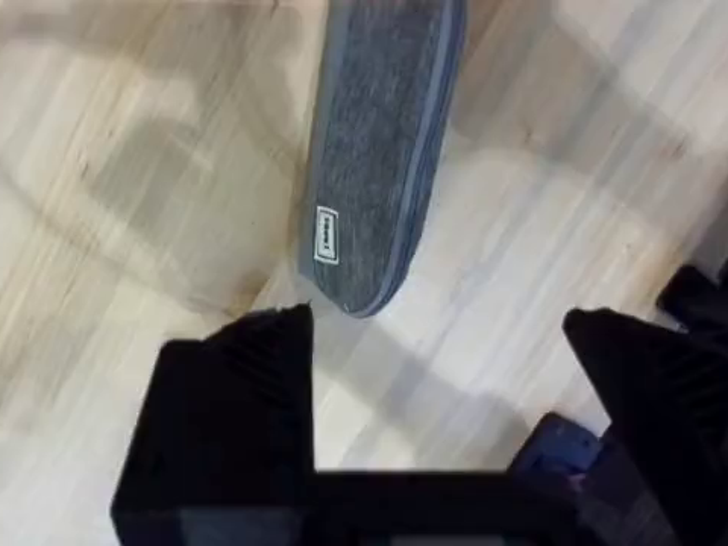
Prompt: how far is it the bag seen at <381, 137> to the spot at pixel <222, 203>
In cm, please. Return JSON.
Response: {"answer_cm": 12.7}

Prompt: how far is it the spot at pixel <443, 454> to the spot at pixel <81, 167>
In cm, please. Return JSON.
Response: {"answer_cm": 37.6}

Prompt: how far is it the spot at pixel <91, 390> to the spot at pixel <332, 108>
In cm, please. Return JSON.
Response: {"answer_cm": 26.7}

Prompt: how far is it the spot at pixel <64, 469> to the spot at pixel <8, 507>
In cm, please. Return JSON.
Response: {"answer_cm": 5.1}

Prompt: depth of the bag seen at <381, 137>
In cm, please. Return JSON.
Response: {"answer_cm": 33.2}

Prompt: Distance from camera: which is greater, the spot at pixel <332, 108> or the spot at pixel <443, 454>? Return JSON.
Response: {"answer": "spot at pixel <443, 454>"}

Prompt: Depth of the spot at pixel <91, 390> from the viewer? In cm, please. Return JSON.
Response: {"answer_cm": 39.2}

